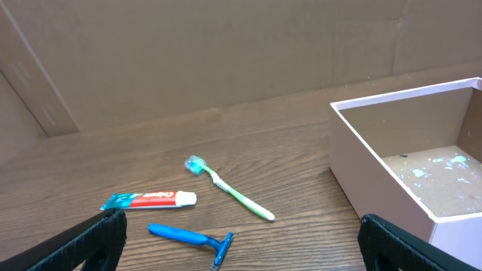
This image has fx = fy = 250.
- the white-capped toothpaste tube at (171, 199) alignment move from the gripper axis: 9.7 cm to the left, 15.4 cm down.
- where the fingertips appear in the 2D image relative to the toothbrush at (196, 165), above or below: Below.
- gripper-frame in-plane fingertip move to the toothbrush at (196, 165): 7.4 cm to the left, 14.9 cm down.
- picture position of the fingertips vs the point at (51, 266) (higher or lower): Higher.
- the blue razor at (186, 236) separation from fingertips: 21.3 cm.
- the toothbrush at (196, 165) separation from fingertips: 31.8 cm.
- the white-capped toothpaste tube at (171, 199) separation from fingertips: 26.5 cm.
